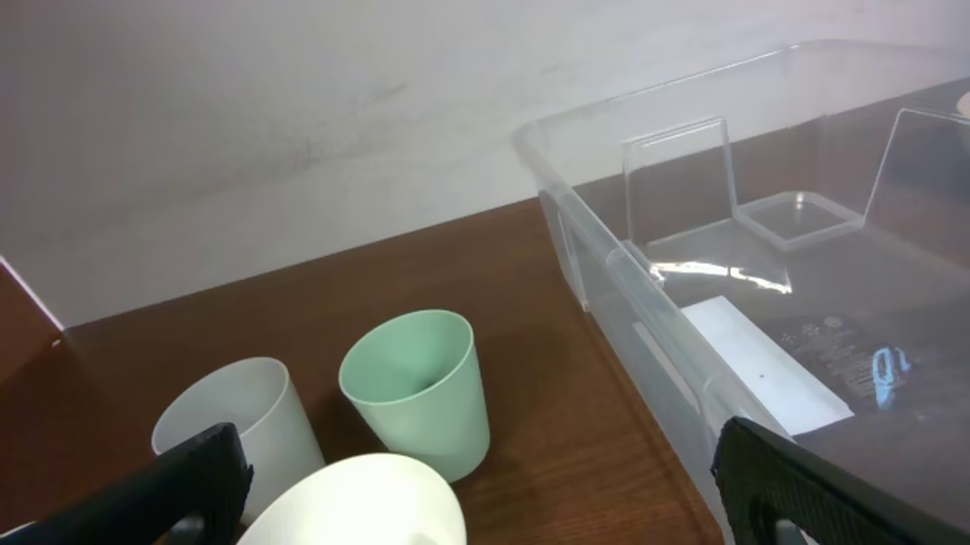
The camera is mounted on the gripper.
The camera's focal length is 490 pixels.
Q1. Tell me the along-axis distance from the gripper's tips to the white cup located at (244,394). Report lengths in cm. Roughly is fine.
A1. 18 cm from the fingertips.

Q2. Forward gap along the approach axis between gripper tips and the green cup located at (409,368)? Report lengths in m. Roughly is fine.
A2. It's 0.19 m.

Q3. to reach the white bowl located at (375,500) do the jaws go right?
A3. nope

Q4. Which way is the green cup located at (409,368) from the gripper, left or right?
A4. Confirmed: left.

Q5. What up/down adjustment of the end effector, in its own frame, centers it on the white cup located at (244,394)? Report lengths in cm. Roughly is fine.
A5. The up/down move of the end effector in its own frame that lines it up with the white cup located at (244,394) is 14 cm down.

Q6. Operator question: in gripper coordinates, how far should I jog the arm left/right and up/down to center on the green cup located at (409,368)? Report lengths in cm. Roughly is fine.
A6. You'd move 5 cm to the left and 12 cm down.

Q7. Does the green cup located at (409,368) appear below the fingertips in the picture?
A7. Nope.

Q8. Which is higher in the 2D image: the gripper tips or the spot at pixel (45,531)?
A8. In the 2D image, the gripper tips appear higher than the spot at pixel (45,531).

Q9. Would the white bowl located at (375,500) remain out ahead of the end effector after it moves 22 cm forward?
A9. nope

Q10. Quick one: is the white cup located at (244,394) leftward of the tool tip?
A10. yep

